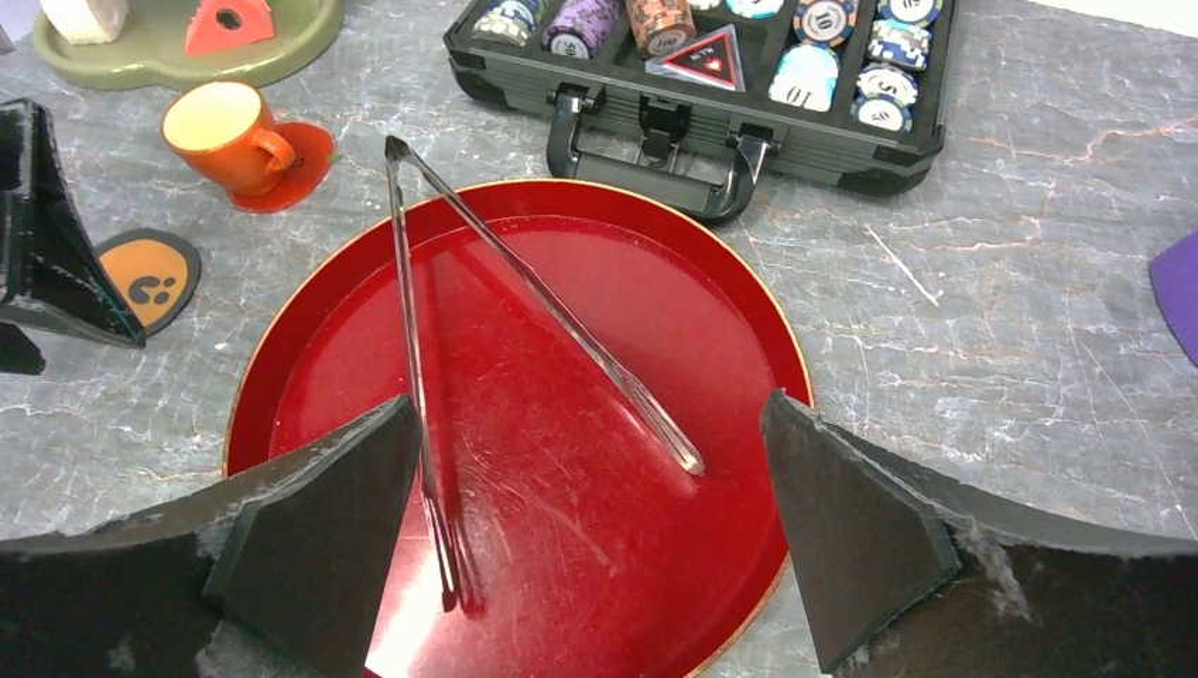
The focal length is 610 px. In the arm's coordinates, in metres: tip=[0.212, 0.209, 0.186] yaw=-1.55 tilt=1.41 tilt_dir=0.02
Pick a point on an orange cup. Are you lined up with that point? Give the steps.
Orange cup: pixel (218, 120)
Spot straight below the gripper: (607, 552)
Offset right in the image ≈ -0.239 m
Offset up in the image ≈ 0.249 m
Image right, in the arm's axes = (cos(yaw), sin(yaw)) = (cos(-1.55), sin(-1.55)) = (0.021, -1.000)
Image up, in the arm's axes = (-sin(yaw), cos(yaw)) = (1.000, 0.021)
Move = offset right × image right + offset up × image up = -0.239 × (0.021, -1.000) + 0.249 × (1.000, 0.021) = (0.244, 0.244) m
New position = tip + move = (0.212, 0.209) + (0.244, 0.244) = (0.456, 0.453) m
Length of the move = √(0.244² + 0.244²) = 0.345 m
Lined up (within 0.02 m)? 0.345 ≥ 0.02, so no
